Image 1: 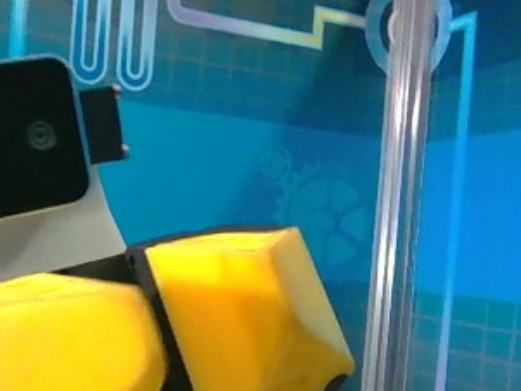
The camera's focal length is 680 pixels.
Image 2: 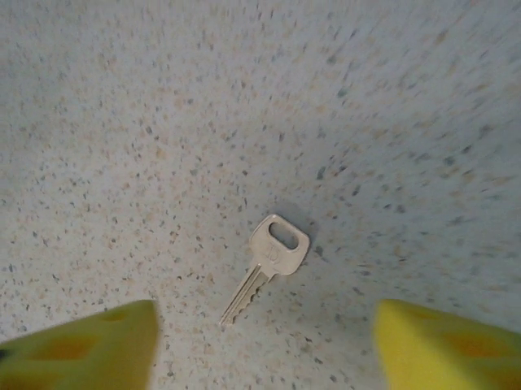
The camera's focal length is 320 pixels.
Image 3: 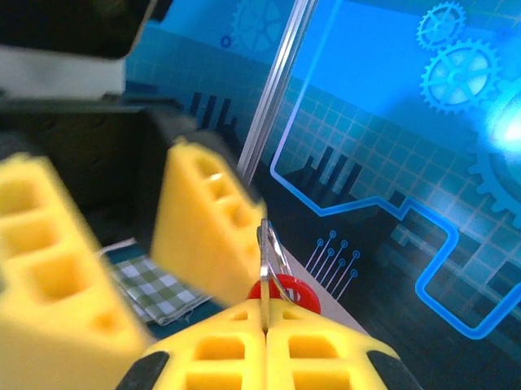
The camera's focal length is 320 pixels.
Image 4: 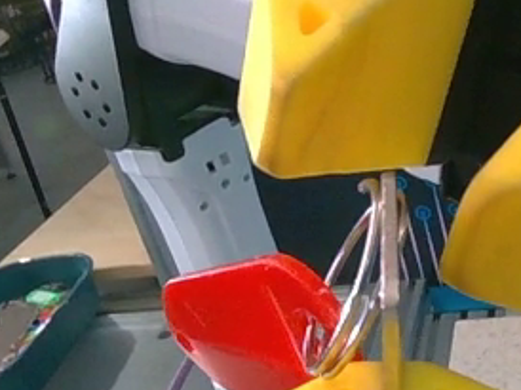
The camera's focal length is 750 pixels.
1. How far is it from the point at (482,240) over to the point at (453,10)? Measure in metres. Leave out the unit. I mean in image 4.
0.057
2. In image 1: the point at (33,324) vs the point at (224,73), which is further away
point at (224,73)
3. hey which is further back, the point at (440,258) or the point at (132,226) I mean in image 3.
point at (440,258)
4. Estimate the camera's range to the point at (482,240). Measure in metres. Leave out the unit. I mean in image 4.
0.080
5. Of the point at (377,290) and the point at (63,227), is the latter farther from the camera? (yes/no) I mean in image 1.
no
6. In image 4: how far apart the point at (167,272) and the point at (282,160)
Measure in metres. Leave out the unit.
0.813
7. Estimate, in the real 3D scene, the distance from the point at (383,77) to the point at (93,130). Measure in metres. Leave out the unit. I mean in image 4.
0.336
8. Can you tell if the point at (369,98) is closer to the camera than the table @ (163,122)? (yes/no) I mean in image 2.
yes
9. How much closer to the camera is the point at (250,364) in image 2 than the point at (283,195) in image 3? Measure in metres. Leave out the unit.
0.737
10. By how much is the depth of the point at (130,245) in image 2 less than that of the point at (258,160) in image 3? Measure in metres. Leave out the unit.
0.777
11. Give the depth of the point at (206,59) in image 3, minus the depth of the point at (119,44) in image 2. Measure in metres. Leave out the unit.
0.524
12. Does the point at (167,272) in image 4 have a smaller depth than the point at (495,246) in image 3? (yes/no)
no
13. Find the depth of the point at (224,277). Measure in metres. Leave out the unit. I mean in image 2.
0.140
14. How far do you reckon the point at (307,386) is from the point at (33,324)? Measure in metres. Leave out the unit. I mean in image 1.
0.056
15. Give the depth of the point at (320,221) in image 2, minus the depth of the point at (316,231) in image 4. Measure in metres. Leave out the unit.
-0.725
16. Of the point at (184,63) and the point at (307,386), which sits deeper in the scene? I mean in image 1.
point at (184,63)
